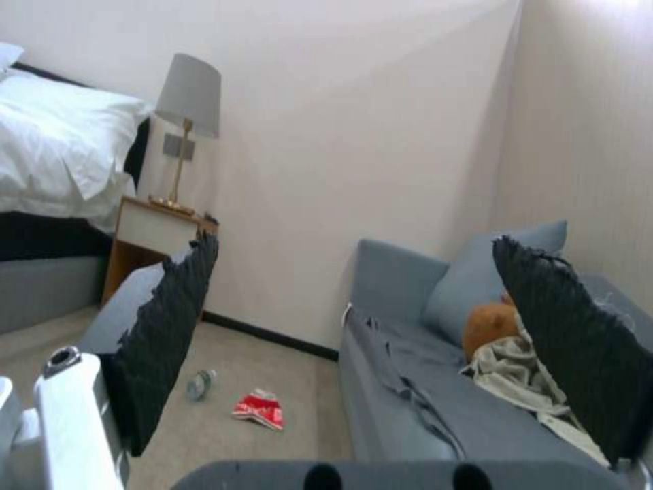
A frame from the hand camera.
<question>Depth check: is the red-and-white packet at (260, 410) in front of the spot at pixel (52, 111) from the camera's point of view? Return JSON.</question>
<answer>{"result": true}</answer>
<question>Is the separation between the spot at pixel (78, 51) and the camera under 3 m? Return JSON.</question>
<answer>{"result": true}</answer>
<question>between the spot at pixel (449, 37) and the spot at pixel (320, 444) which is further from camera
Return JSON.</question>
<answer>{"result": "spot at pixel (449, 37)"}</answer>
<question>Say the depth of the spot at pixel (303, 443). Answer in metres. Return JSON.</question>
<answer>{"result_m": 1.08}</answer>
